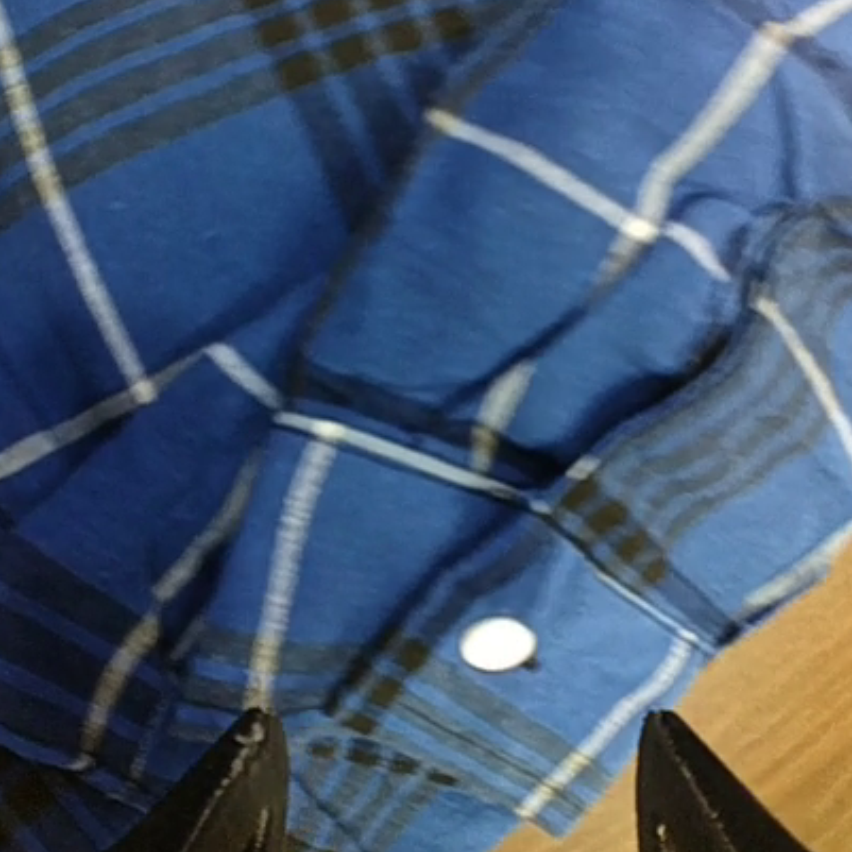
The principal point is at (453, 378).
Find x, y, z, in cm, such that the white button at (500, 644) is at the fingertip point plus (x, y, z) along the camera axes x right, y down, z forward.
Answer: (0.7, -0.6, 2.6)
